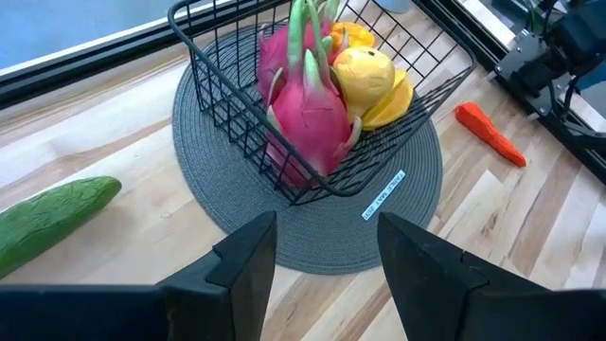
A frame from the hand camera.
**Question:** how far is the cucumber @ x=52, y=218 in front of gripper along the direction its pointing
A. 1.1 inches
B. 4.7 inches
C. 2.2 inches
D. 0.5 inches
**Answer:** B.

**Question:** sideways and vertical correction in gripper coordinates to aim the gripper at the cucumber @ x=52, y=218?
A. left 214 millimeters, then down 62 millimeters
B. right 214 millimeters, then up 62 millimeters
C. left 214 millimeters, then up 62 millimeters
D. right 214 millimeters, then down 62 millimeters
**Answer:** A.

